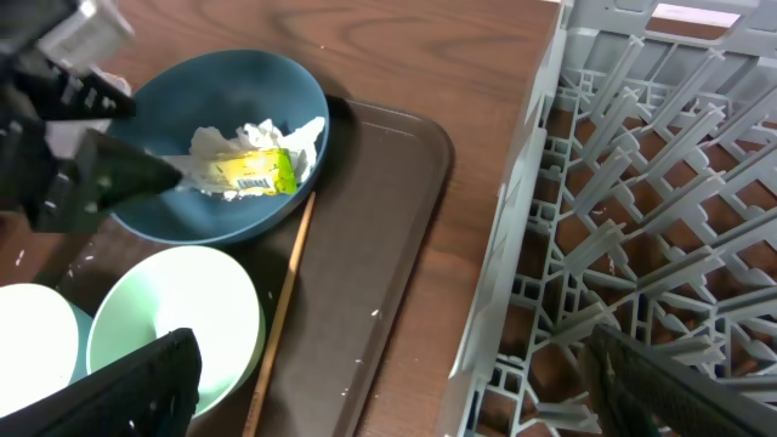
From the tips of the fingers, how far forward along the approach axis is the wooden stick?
a: 135 millimetres
b: 59 millimetres
c: 90 millimetres
a
What lateral offset separates the wooden stick from the gripper's fingertips?
a: 92 millimetres left
b: 92 millimetres right
a
